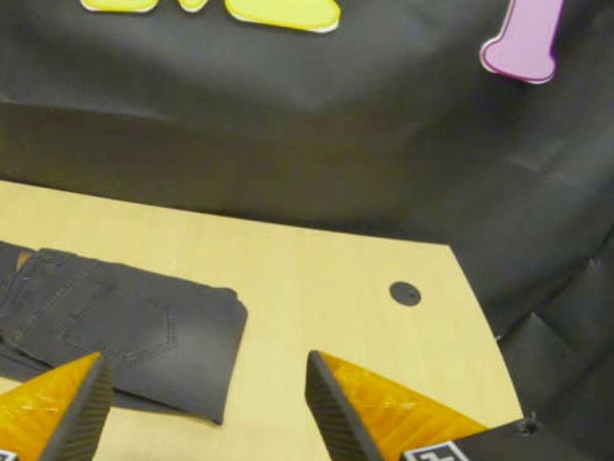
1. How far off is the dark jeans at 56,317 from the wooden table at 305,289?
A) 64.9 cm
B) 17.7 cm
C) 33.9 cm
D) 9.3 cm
C)
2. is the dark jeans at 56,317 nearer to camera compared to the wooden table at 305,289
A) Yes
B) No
A)
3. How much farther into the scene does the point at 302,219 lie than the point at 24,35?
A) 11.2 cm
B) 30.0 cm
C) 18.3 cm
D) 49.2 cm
B)
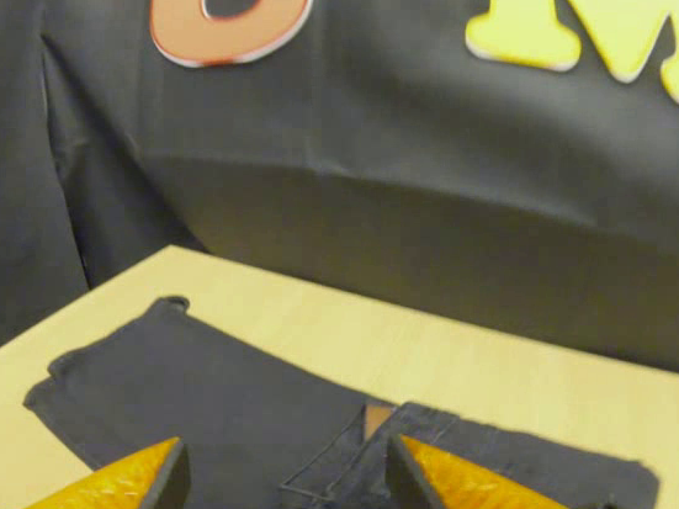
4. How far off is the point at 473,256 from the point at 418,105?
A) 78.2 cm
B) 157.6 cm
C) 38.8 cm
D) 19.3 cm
D)
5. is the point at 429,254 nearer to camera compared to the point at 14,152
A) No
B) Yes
B)
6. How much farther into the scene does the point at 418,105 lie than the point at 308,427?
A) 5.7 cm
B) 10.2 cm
A)
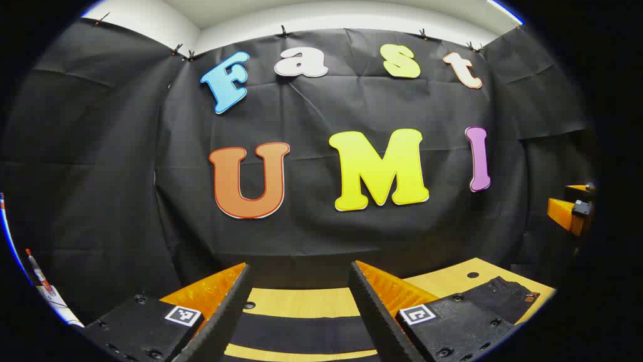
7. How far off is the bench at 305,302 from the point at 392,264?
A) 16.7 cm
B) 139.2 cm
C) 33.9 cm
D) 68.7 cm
C)
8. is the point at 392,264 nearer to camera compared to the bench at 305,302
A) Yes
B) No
B)
